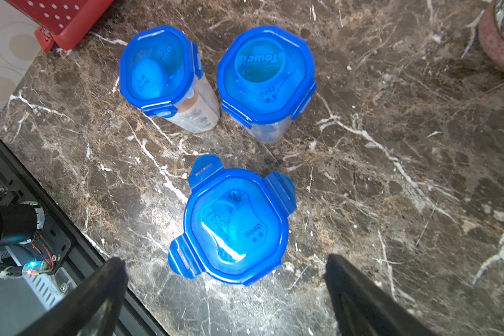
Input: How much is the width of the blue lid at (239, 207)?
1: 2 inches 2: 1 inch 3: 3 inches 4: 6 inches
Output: 3
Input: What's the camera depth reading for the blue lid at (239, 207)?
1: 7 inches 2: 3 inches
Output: 1
